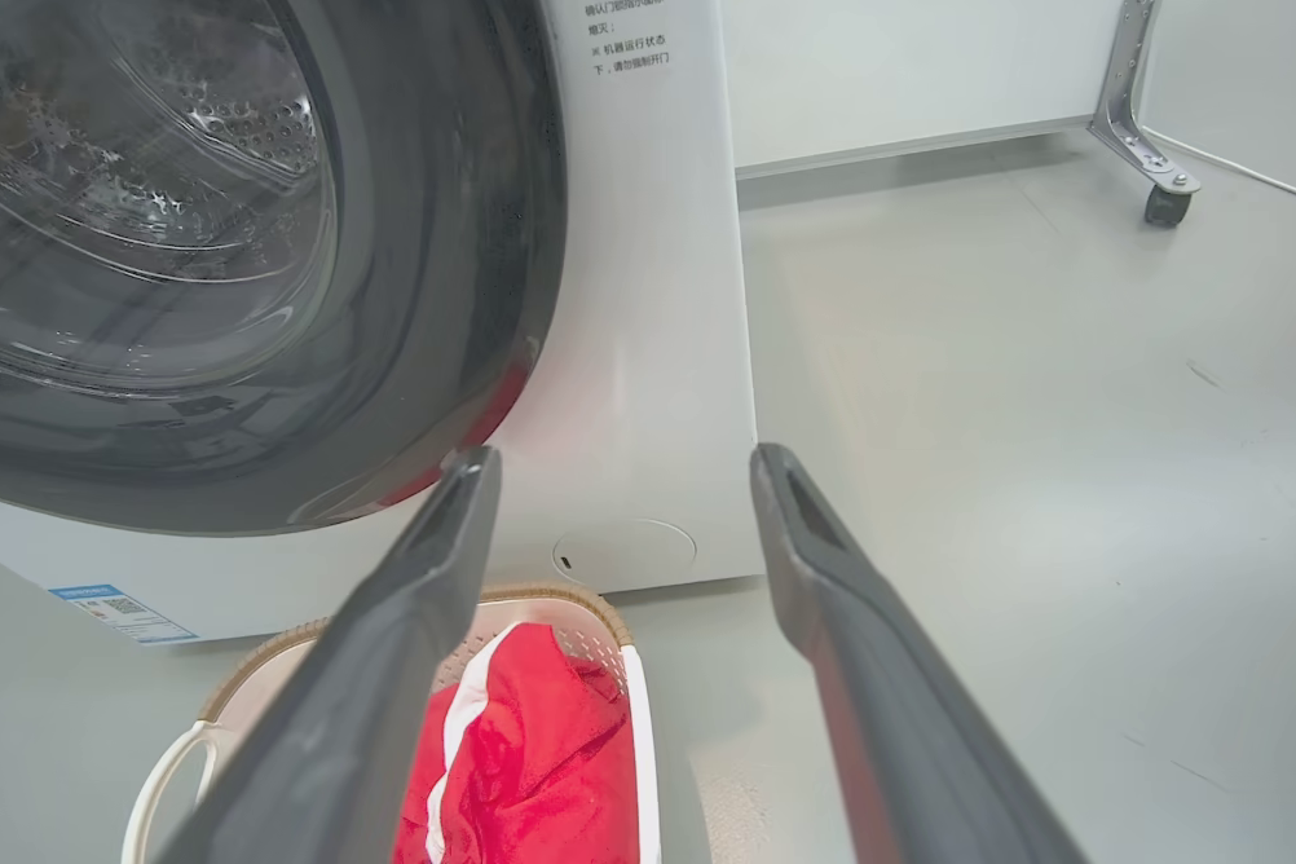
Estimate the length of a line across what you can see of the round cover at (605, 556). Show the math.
Real span ~ 11.5 cm
Endpoints: (555, 562), (694, 547)
Apparent span = sqrt((694 - 555)**2 + (562 - 547)**2) = 140 px
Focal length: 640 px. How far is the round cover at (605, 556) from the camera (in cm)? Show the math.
Distance = focal length * real span / apparent span = 640 * 11.5 / 140 = 52.6 cm
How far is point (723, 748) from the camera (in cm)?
48.5
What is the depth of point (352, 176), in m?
0.281
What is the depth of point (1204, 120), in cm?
95.3
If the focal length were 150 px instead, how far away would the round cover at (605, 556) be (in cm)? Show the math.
Distance = focal length * real span / apparent span = 150 * 11.5 / 140 = 12.3 cm
